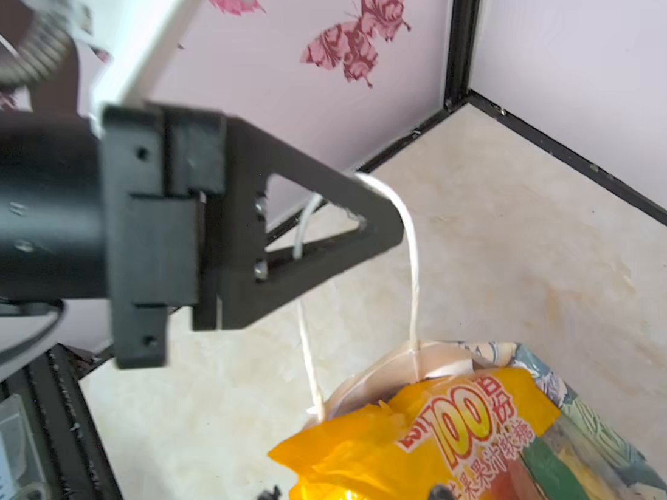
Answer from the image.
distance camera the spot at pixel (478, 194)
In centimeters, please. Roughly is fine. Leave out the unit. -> 59
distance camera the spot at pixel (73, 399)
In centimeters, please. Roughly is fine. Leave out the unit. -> 51
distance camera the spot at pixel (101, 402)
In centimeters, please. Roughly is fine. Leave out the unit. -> 50
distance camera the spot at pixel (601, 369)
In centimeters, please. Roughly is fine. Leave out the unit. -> 43
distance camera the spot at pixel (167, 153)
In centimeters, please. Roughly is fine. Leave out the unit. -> 11
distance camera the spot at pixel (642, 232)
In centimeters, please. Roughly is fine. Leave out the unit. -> 52
